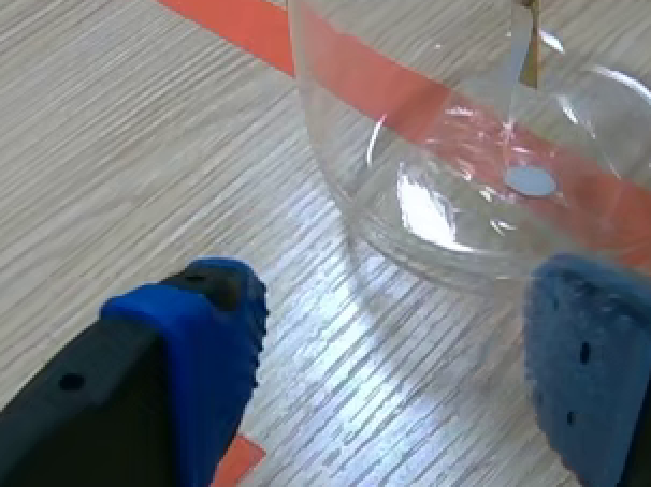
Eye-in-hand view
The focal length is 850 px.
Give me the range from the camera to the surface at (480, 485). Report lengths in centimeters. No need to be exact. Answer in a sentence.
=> The surface at (480, 485) lies at roughly 15 centimeters from the camera.
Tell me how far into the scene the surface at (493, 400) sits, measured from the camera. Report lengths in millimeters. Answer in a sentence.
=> The surface at (493, 400) has a depth from the camera of 165 millimeters.
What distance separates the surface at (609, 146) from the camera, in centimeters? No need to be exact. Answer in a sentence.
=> The surface at (609, 146) has a depth from the camera of 20 centimeters.
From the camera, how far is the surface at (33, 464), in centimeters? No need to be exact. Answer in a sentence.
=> Along the camera's viewing axis, the surface at (33, 464) is 8 centimeters out.
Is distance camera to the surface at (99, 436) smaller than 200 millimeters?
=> yes
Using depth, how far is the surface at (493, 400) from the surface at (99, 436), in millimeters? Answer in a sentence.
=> In the real scene, the surface at (493, 400) and the surface at (99, 436) are separated by 91 millimeters, point to point.
